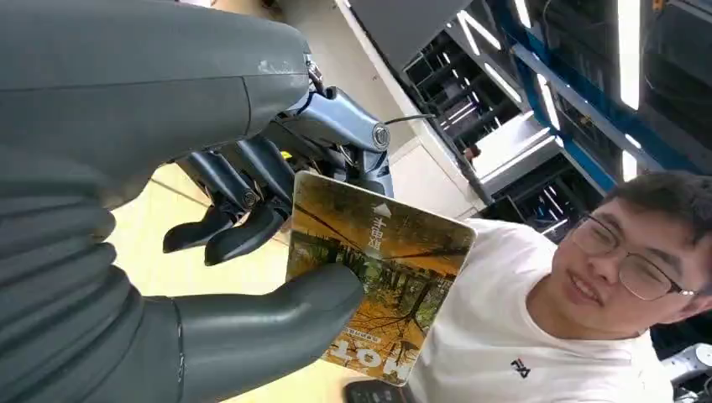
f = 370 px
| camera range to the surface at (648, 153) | 3751 mm |
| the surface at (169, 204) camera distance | 372 mm |
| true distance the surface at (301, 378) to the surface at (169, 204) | 230 mm |
